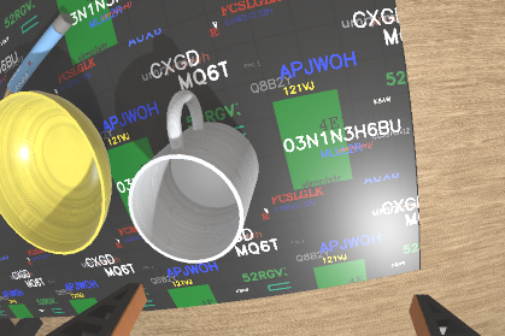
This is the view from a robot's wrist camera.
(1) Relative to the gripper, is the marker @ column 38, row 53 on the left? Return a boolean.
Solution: true
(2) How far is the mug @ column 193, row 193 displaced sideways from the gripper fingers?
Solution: 9.7 cm left
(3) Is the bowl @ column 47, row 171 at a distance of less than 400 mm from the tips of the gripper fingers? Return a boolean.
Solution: true
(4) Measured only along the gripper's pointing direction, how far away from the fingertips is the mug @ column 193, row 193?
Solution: 19.0 cm
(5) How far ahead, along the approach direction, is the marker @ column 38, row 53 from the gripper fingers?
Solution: 17.2 cm
